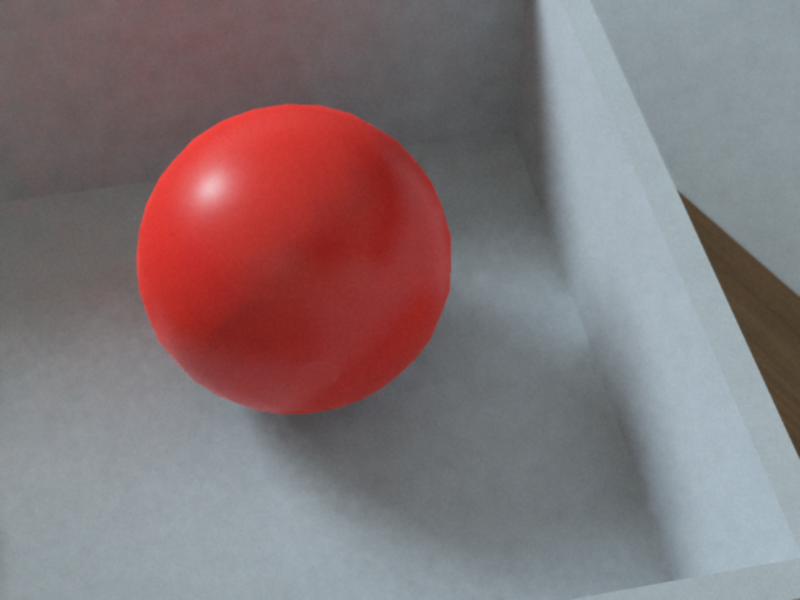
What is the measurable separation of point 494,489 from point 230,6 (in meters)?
0.14

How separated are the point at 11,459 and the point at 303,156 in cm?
11.1

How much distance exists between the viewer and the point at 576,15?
0.31m

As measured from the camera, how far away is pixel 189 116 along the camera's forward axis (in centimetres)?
36.2

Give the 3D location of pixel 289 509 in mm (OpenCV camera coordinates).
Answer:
(-27, 51, 308)

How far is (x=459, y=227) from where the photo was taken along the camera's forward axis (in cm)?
36.6

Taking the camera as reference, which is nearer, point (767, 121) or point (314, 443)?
point (314, 443)

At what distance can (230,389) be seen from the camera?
0.962 feet

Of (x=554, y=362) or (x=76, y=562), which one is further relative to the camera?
(x=554, y=362)

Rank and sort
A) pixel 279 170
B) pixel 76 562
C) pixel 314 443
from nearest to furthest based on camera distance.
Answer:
pixel 279 170, pixel 76 562, pixel 314 443

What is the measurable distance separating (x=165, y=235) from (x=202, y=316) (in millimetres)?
20

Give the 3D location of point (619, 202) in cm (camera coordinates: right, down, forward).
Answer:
(5.1, -2.2, 29.4)

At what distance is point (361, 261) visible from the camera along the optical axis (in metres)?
0.28

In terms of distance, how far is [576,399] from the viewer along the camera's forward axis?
328mm

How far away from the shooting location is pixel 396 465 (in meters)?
0.32

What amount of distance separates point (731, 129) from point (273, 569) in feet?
4.35

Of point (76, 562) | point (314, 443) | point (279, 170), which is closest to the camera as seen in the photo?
point (279, 170)

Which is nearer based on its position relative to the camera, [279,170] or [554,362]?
[279,170]

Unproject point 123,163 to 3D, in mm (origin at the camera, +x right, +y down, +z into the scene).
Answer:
(-80, -40, 371)

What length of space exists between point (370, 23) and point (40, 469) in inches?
5.77

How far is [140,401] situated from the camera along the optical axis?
1.077 ft

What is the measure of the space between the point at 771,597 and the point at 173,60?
214mm

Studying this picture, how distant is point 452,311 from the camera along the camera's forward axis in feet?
1.14
